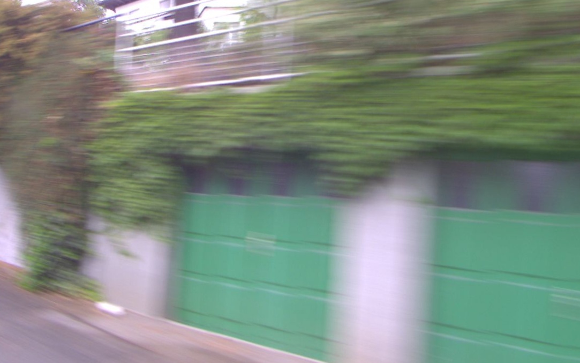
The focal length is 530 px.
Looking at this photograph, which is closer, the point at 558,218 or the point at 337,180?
the point at 558,218

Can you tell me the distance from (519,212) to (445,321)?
1072 millimetres

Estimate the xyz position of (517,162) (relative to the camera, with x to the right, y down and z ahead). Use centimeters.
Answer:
(185, -15, 437)

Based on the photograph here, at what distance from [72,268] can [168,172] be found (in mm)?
1940

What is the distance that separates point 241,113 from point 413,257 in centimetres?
225

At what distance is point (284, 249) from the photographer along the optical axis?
5514 mm

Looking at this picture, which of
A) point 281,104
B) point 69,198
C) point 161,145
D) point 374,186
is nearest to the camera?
point 374,186

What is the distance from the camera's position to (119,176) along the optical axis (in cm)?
655

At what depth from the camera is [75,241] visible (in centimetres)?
679

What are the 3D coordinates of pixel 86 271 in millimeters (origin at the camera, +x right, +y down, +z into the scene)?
(-2700, 1148, 6891)

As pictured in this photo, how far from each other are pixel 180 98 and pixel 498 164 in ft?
11.5

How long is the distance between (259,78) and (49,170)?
3135 millimetres

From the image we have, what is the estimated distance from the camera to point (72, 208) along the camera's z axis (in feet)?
22.4

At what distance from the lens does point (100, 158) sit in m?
6.77

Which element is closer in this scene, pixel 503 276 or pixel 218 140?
pixel 503 276

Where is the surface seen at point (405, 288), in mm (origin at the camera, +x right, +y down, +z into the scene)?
(999, 893, 4562)

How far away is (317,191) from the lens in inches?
212

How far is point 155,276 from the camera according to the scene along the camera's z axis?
6147 millimetres

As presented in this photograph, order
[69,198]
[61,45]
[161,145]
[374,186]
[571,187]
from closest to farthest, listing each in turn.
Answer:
[571,187]
[374,186]
[161,145]
[69,198]
[61,45]

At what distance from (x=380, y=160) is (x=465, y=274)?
1.18 metres

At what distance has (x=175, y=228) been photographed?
633cm

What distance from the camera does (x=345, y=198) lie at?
4925 mm

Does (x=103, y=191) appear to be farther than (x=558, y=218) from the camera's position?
Yes
